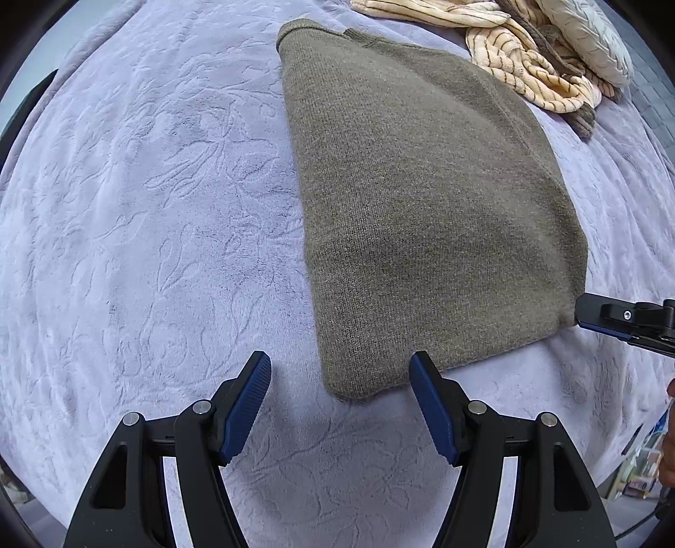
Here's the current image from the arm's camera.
the lilac plush bedspread located at (147, 202) z distance from camera (cm)	13.3
the surface at (294, 111) depth value (cm)	13.0
the surface at (183, 174) camera distance (cm)	14.0
the surface at (210, 249) distance from lens (cm)	13.2
more remote of the surface at (123, 337) and the surface at (151, 111)	surface at (151, 111)
the surface at (244, 486) range from camera (cm)	11.8
camera depth of the surface at (334, 230) (cm)	12.3
